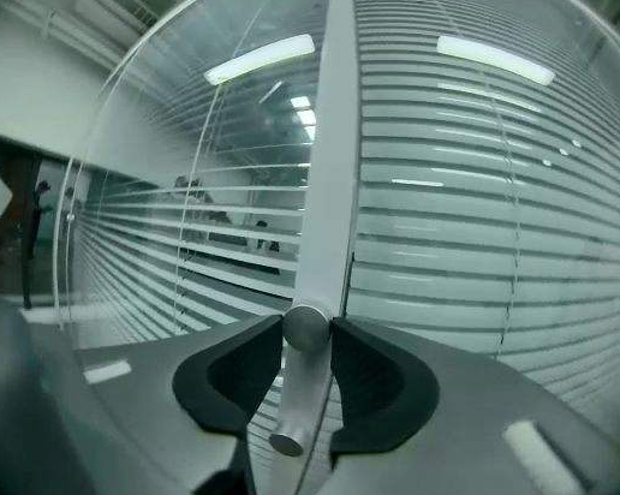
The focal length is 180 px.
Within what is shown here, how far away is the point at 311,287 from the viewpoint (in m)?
0.119

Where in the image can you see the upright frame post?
[327, 148]

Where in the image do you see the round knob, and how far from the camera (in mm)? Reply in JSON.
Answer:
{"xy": [306, 326], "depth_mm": 110}

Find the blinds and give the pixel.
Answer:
(504,232)

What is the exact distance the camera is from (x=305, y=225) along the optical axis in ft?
0.386

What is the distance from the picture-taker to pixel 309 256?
0.118 m

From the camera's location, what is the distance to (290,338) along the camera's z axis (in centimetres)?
11.1

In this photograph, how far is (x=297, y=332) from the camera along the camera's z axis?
0.111 m

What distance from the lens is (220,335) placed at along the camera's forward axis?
0.081 metres

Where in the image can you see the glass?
(227,136)

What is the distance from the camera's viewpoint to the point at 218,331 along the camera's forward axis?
86 mm
